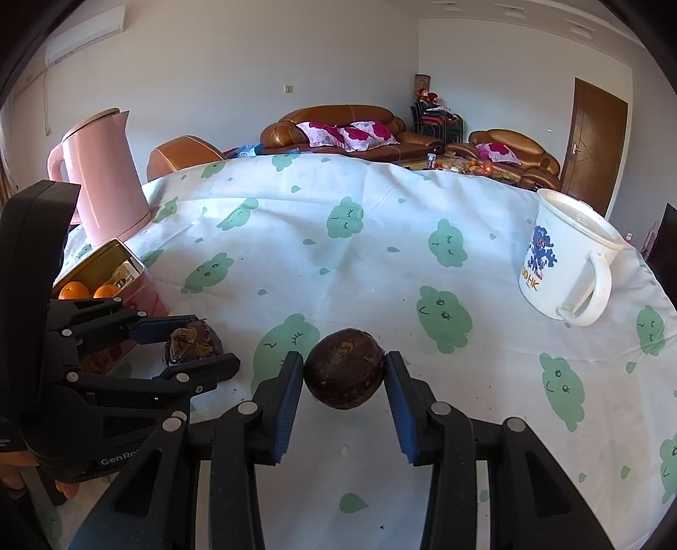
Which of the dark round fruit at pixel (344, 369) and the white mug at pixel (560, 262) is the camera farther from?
white mug
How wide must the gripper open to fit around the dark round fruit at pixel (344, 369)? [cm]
3.8
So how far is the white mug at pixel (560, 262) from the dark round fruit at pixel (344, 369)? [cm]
19.1
